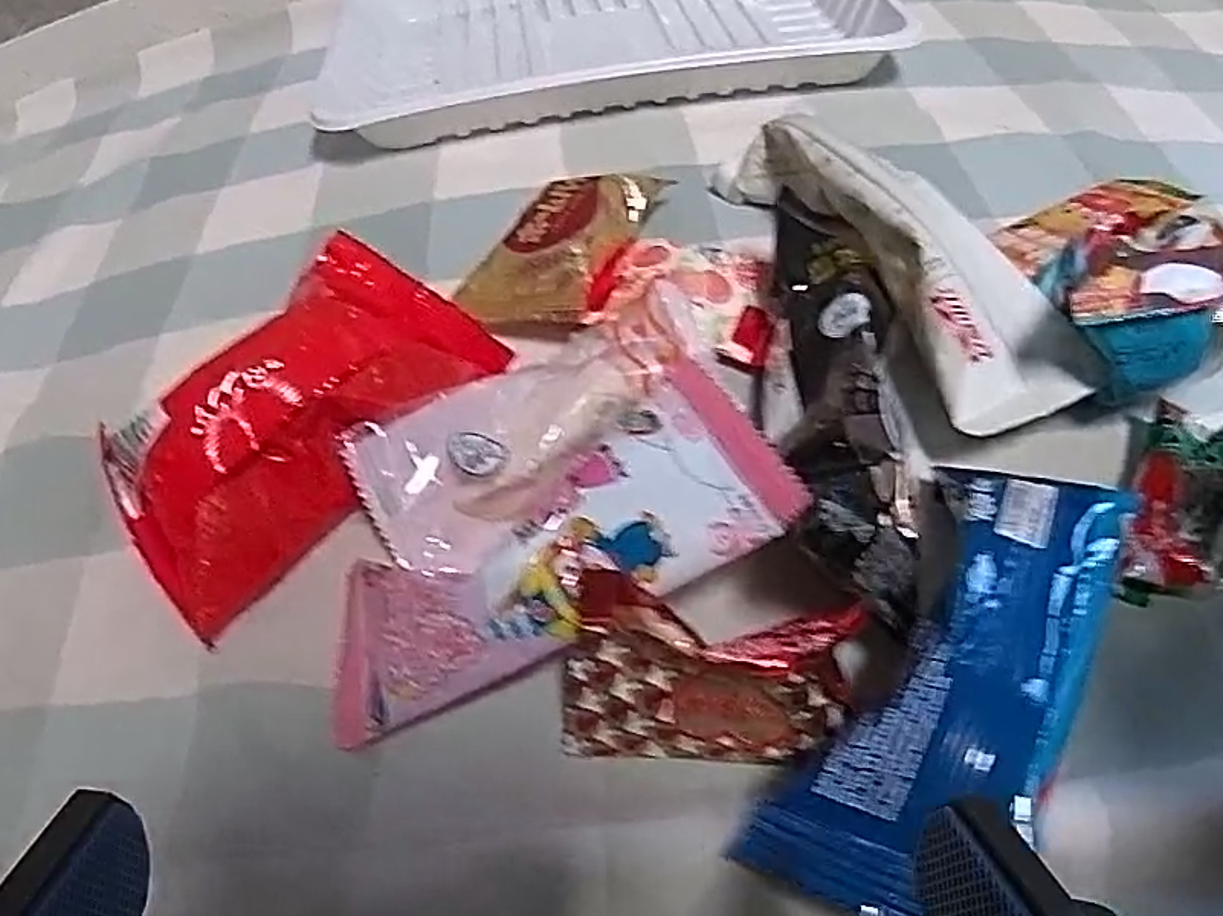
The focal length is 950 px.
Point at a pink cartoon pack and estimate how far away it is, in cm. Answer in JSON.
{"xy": [574, 496], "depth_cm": 21.4}
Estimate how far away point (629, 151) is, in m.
0.37
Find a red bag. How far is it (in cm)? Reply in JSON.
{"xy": [277, 422], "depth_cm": 24.9}
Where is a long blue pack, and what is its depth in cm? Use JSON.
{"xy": [956, 696], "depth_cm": 16.9}
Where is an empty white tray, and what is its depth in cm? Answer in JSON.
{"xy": [613, 9], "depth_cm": 46.5}
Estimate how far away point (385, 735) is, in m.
0.23
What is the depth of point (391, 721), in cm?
22.1
